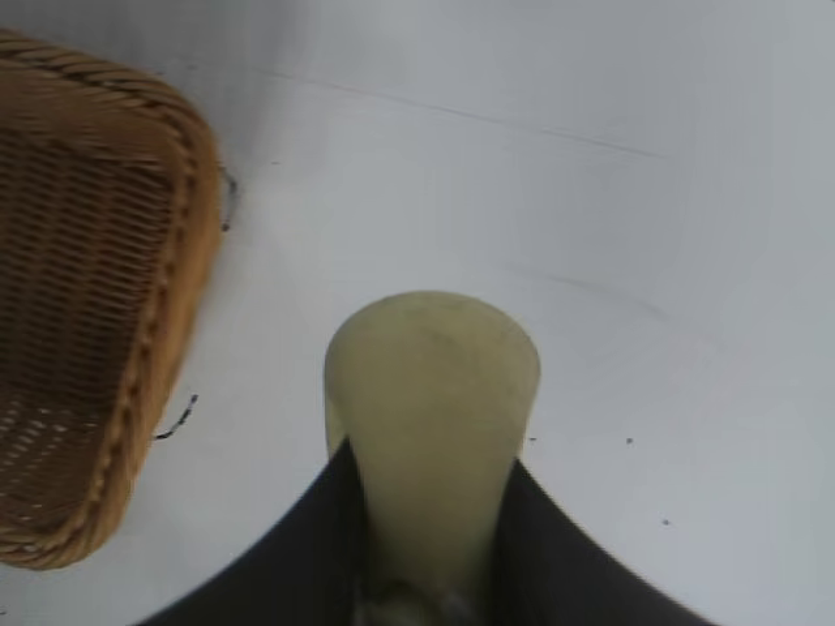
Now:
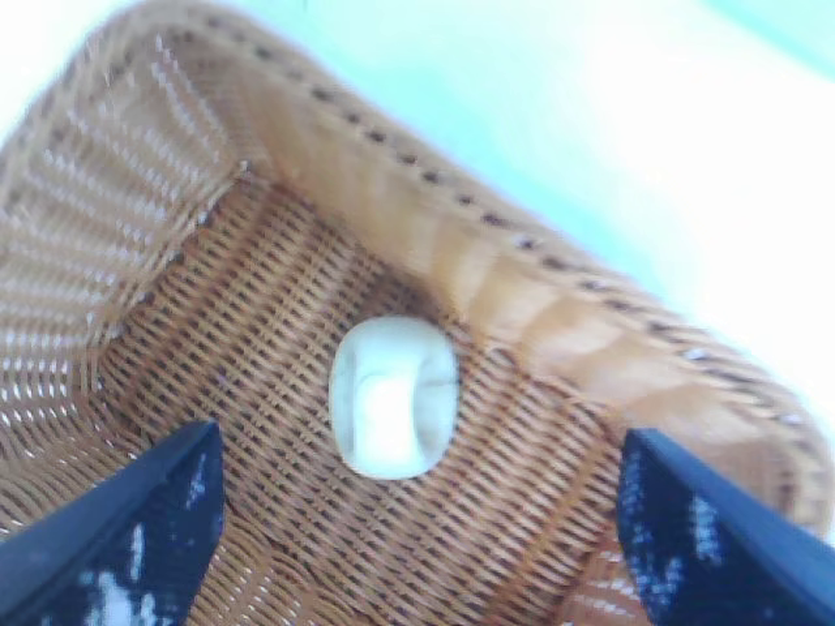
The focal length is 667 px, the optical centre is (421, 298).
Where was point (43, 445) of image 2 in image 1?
out of view
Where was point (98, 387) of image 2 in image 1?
out of view
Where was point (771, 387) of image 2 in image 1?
[131, 82]
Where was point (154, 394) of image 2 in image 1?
out of view
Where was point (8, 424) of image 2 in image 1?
out of view
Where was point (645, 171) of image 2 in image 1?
out of view
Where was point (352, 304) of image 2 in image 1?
out of view
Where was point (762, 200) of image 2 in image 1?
out of view
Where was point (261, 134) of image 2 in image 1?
out of view
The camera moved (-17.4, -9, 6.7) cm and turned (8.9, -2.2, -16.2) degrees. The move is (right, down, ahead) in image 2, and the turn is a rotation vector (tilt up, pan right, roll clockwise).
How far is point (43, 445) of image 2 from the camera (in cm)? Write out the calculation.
In image 1: out of view, so can't triangulate
Depth ≈ 24.8 cm
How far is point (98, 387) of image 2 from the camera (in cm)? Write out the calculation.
In image 1: out of view, so can't triangulate
Depth ≈ 27.1 cm
